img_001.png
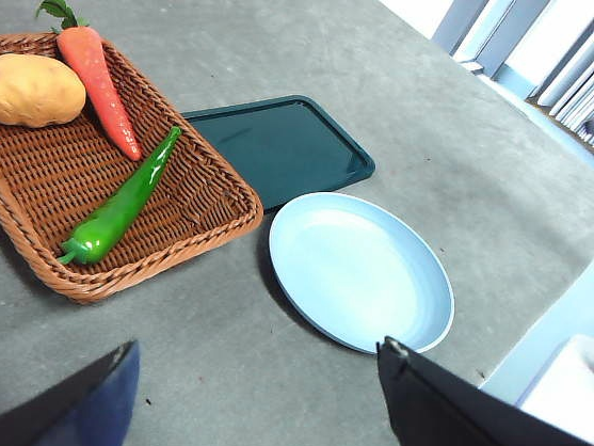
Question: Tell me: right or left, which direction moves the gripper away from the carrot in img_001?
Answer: Right

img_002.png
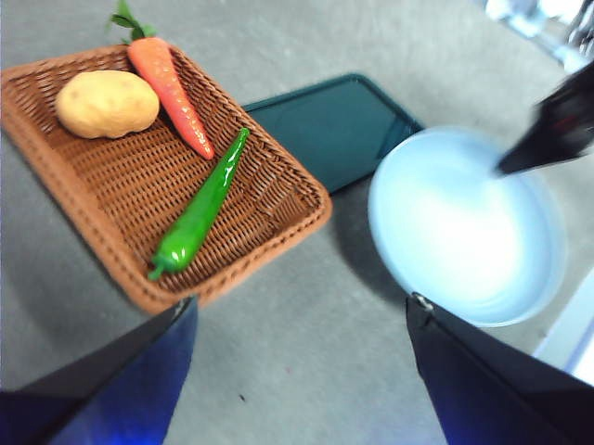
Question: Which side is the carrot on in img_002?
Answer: Left

